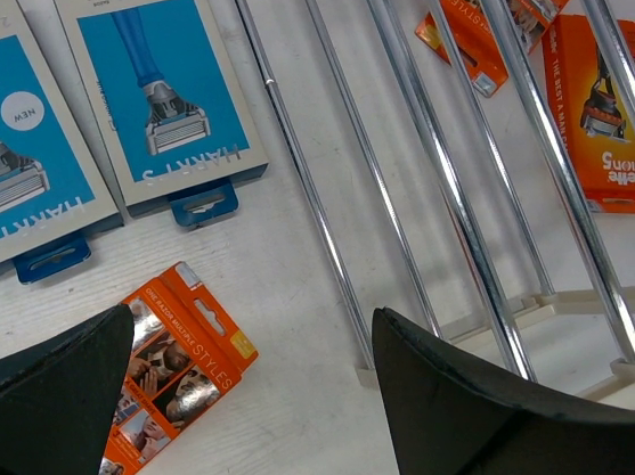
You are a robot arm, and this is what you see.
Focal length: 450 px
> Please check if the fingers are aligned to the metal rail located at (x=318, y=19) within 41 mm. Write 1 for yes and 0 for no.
0
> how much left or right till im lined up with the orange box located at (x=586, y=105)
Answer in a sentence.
To line the gripper up with the orange box located at (x=586, y=105), it needs to move 30.0 cm right.
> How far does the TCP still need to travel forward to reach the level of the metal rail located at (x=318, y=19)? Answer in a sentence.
Along where the gripper points, the separation between its tips and the metal rail located at (x=318, y=19) is 33.9 cm.
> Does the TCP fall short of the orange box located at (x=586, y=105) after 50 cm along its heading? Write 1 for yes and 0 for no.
0
